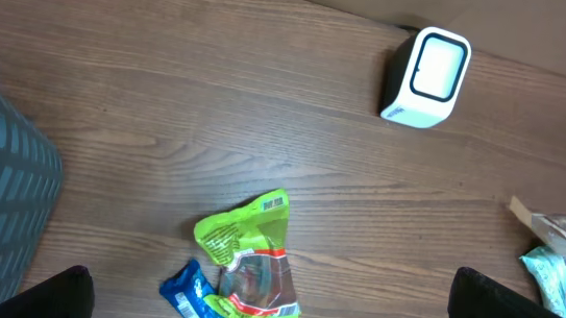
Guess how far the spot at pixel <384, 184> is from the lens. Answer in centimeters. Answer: 51.9 centimeters.
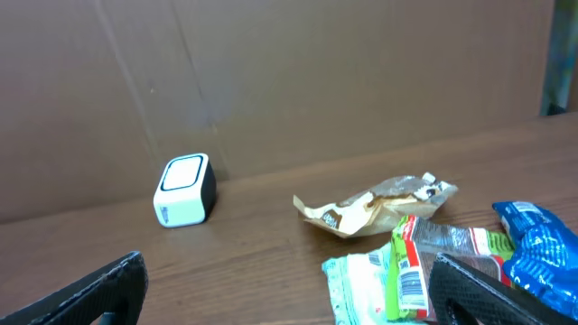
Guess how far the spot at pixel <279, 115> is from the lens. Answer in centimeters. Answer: 60.7 centimeters.
